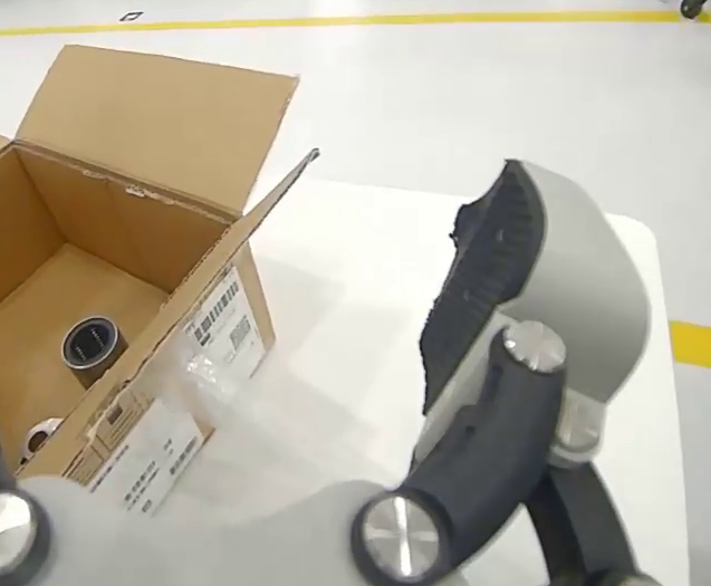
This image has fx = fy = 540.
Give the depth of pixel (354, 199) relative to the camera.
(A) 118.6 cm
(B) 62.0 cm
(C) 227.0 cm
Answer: B
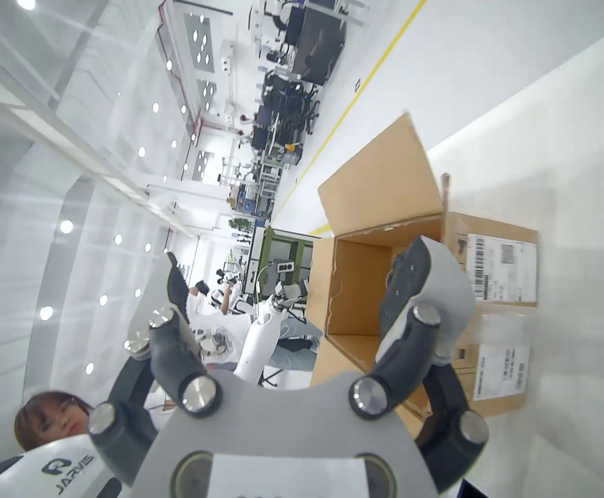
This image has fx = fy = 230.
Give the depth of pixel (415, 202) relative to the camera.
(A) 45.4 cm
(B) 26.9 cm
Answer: B
